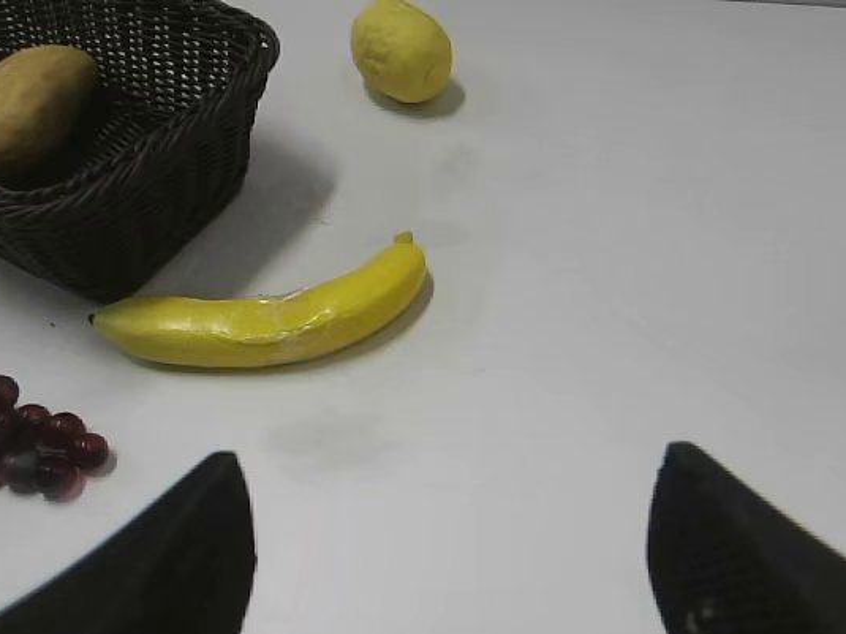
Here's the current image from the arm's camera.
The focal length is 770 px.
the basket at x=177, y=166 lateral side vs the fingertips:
Left.
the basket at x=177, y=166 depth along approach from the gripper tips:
28.4 centimeters.
